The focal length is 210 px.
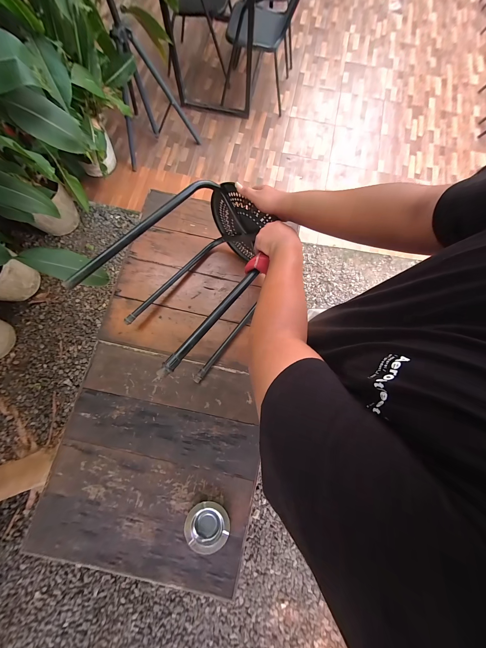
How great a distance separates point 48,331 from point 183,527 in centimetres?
146.1

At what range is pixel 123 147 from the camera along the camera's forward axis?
1.687m

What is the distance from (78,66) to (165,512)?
2.034 meters

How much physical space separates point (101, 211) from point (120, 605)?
2.407 metres

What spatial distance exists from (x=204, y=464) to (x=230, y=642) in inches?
52.52

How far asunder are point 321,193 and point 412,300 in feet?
0.972

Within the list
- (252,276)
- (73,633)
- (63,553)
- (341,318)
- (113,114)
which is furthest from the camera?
(113,114)

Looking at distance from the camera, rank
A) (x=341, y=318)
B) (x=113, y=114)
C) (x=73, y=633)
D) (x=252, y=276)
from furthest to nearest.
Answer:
(x=113, y=114), (x=73, y=633), (x=252, y=276), (x=341, y=318)

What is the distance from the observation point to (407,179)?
1792mm

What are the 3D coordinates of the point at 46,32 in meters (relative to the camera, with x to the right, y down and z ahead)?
(-0.956, -1.421, 1.047)

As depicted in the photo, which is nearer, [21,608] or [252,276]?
[252,276]

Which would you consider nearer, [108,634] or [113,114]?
[108,634]

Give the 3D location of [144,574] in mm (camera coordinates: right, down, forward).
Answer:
(-267, 678, 581)

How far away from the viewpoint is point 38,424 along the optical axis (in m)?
1.261

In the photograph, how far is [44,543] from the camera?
59.0 cm

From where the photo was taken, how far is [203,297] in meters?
0.746

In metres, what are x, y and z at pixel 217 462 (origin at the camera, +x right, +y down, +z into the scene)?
(-0.076, 0.413, 0.640)

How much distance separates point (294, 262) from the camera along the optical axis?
36.8 centimetres

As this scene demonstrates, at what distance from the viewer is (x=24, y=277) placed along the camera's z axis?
4.390 ft

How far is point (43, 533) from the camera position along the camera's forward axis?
59.7 centimetres

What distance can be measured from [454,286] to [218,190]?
1.754 ft

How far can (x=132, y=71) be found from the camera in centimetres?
130.3

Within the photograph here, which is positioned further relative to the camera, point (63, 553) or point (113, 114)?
point (113, 114)
